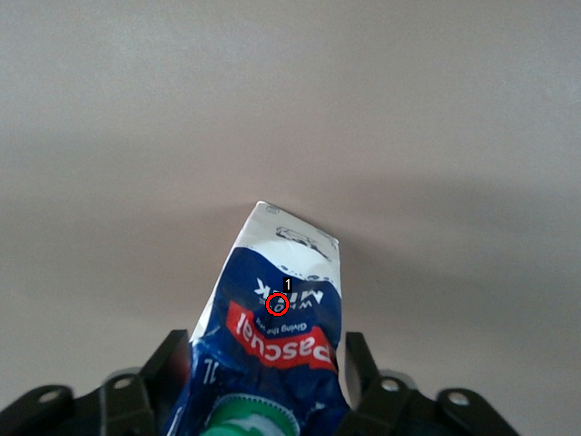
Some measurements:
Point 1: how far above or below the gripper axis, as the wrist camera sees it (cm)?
Looking through the wrist camera, the vertical separation between the gripper's forward line and point 1 is 2.2 cm up.
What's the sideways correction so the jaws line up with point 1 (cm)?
With respect to the gripper tips, the lateral displacement of point 1 is 0.4 cm right.
